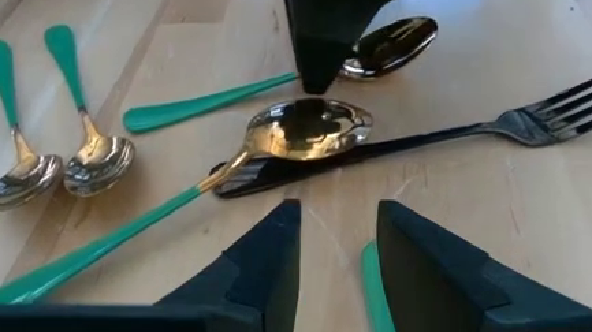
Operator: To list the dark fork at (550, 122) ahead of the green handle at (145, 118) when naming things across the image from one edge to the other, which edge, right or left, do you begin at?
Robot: Right
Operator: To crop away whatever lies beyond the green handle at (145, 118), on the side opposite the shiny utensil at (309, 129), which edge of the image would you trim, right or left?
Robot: Left
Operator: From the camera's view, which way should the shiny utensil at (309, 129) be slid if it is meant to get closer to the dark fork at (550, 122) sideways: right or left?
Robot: Right
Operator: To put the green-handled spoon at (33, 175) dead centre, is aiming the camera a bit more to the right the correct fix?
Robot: No
